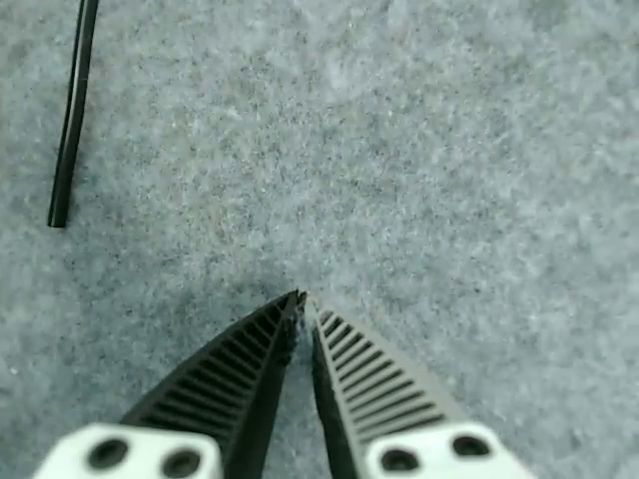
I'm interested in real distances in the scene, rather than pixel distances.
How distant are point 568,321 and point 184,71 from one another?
13.8 cm

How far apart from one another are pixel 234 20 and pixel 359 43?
0.04 metres

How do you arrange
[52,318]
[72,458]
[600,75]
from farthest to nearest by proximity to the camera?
[52,318] > [600,75] > [72,458]

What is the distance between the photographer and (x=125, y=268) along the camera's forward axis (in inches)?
5.74

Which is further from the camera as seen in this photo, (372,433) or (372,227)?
(372,227)

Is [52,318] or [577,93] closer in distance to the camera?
[577,93]

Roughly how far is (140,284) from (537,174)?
12.4 centimetres

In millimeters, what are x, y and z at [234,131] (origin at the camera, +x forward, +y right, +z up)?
(143, -26, 35)

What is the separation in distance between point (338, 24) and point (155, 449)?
125 millimetres

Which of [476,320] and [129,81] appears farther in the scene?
[129,81]

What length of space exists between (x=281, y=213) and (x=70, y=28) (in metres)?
0.10

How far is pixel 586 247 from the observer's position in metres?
0.12

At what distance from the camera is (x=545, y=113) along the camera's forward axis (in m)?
0.13

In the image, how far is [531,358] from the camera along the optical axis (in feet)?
0.41

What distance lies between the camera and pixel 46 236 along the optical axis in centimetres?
15.1

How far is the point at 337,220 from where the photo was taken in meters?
0.14

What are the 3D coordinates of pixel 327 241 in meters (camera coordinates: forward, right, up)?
(0.136, 0.003, 0.000)

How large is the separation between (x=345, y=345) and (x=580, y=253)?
0.236 ft

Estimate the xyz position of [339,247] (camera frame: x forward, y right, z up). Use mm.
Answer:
(136, 7, -2)

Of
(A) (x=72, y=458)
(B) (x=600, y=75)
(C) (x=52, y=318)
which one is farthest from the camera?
(C) (x=52, y=318)

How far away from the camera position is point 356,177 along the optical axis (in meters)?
0.14

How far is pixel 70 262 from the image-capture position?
14.9 centimetres

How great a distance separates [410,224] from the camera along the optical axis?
13.3 centimetres
